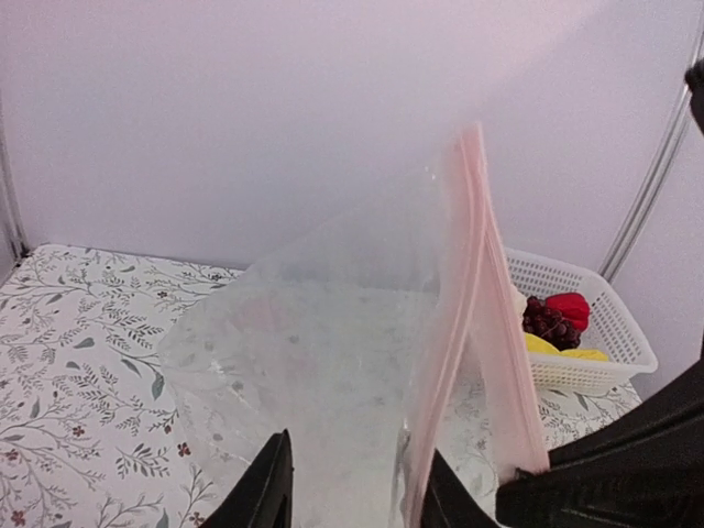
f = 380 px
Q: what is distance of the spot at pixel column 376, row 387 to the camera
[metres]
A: 0.46 metres
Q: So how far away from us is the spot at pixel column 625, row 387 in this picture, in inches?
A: 20 inches
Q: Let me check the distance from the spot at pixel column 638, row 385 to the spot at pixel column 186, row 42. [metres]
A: 0.96 metres
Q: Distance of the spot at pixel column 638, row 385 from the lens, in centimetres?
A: 55 centimetres
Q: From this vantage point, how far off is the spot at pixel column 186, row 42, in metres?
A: 0.41 metres
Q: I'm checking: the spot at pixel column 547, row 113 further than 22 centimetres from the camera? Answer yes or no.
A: yes
